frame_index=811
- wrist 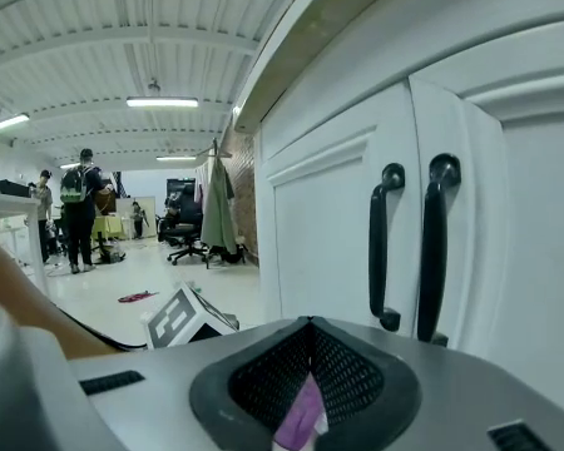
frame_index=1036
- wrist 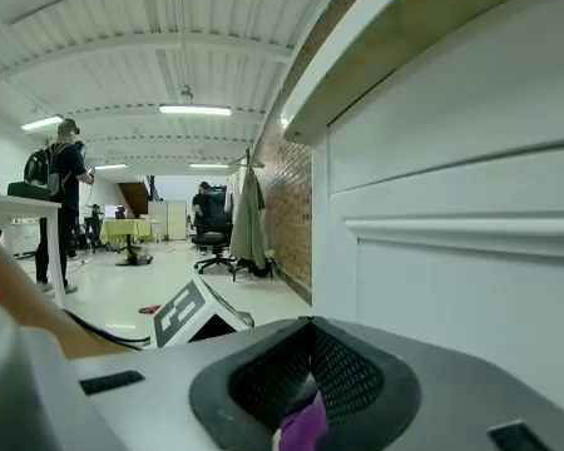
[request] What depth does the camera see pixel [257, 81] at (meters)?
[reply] 2.609 metres
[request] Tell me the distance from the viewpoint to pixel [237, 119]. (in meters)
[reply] 3.580 metres
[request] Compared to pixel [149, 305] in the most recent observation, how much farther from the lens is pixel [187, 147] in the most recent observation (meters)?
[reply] 3.451 metres
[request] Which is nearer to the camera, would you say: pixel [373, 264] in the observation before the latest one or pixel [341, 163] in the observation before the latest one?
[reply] pixel [373, 264] in the observation before the latest one
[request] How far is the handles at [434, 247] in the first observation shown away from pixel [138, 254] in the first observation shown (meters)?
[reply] 4.363 metres
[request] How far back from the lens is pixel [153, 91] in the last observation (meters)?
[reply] 2.568 metres
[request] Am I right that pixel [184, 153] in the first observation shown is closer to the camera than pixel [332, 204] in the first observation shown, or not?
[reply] no
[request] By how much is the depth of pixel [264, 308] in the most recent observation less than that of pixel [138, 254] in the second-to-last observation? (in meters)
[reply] 1.871 metres
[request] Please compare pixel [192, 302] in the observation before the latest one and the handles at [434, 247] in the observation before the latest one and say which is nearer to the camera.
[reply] the handles at [434, 247] in the observation before the latest one
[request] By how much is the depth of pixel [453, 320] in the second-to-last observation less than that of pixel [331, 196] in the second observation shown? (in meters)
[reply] 0.143 metres
